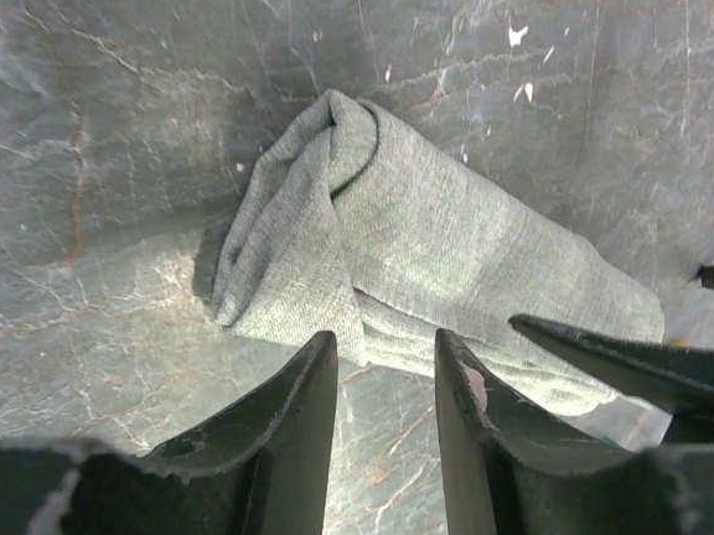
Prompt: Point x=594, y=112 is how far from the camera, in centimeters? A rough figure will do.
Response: Maybe 26 cm.

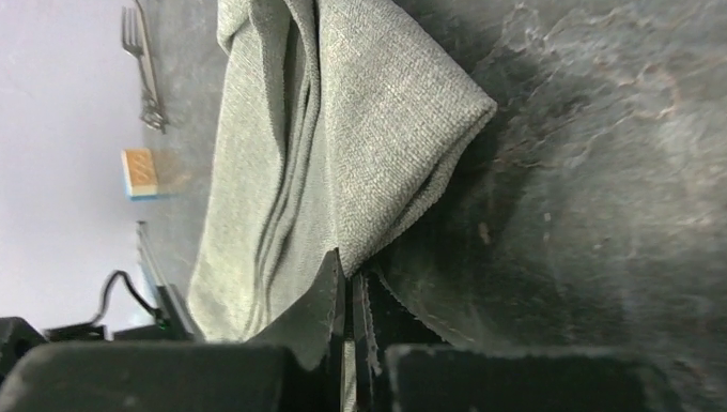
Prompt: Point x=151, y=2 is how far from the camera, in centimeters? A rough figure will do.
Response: Maybe 51 cm.

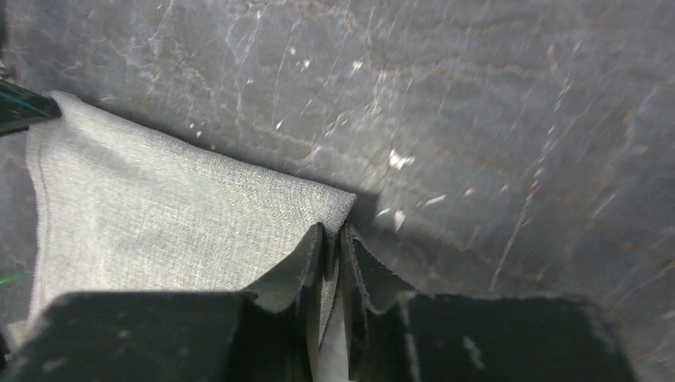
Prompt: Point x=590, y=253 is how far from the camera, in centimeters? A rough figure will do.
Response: Maybe 12 cm.

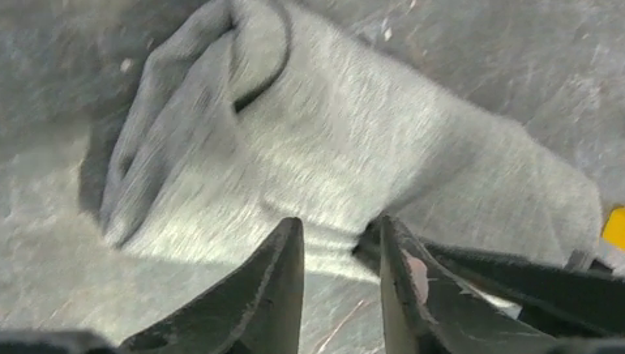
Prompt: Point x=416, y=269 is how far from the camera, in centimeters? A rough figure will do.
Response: Maybe 10 cm.

